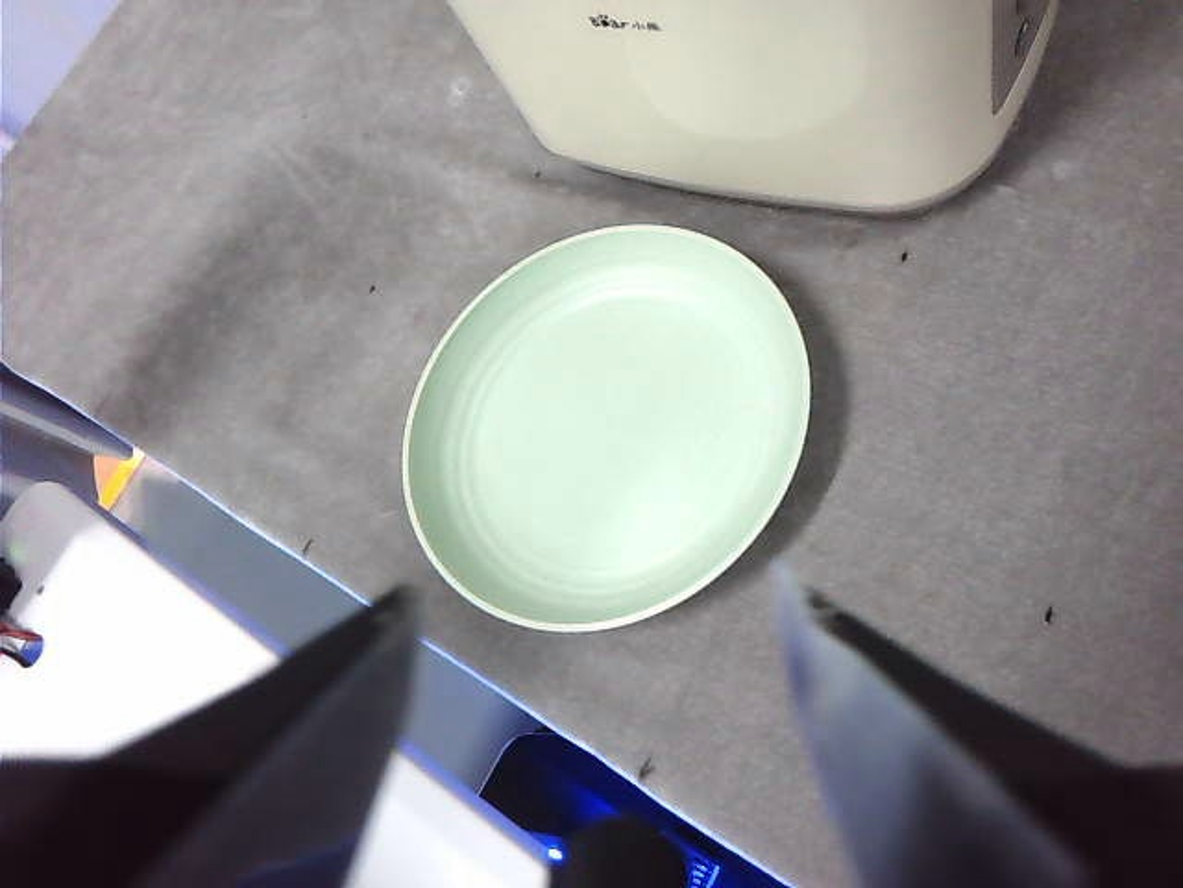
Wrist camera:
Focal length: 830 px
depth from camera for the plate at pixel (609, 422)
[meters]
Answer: The distance from the camera to the plate at pixel (609, 422) is 0.392 meters.
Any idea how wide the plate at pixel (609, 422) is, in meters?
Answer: The plate at pixel (609, 422) is roughly 0.198 meters across.
